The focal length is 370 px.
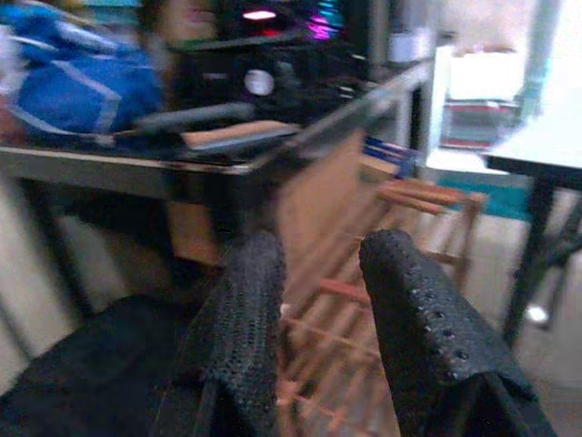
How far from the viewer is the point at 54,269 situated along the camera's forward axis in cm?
93.6

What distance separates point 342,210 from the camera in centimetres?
92.5

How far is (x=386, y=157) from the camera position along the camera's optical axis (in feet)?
3.553

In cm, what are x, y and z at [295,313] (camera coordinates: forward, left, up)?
(59.1, -0.1, -15.0)

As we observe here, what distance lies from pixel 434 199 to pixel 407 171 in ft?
0.924

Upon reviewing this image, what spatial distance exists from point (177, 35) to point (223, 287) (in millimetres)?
1136

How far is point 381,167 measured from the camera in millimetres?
1044

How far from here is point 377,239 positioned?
0.090 meters

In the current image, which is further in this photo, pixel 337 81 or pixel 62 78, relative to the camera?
pixel 337 81

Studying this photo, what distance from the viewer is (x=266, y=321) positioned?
0.066 meters

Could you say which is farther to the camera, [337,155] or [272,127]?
[337,155]

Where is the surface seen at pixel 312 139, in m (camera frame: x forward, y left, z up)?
(0.658, -0.032, 0.143)

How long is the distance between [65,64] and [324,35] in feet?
2.111

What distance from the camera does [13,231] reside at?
869mm

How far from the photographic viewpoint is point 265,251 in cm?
8.1

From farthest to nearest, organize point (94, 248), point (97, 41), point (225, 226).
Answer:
point (94, 248)
point (97, 41)
point (225, 226)

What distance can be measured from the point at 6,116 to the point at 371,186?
878 millimetres

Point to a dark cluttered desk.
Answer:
(136, 164)
